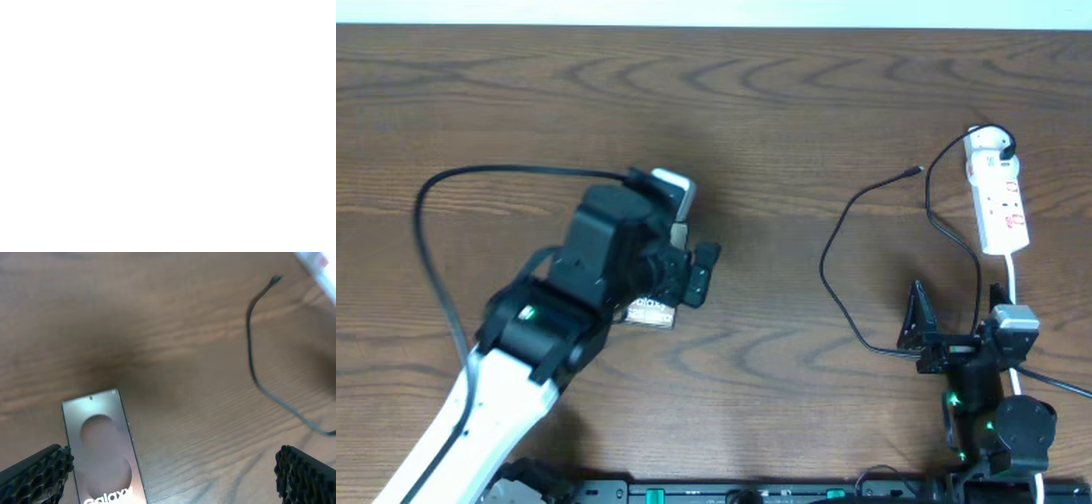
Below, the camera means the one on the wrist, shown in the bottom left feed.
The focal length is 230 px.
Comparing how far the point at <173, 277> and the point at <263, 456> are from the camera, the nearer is the point at <263, 456>.
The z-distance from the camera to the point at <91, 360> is 329 mm.
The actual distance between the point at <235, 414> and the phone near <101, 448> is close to 191 mm.
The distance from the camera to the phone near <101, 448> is 291 mm.
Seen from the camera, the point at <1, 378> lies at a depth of 304 mm.
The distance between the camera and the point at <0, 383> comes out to 302 mm.
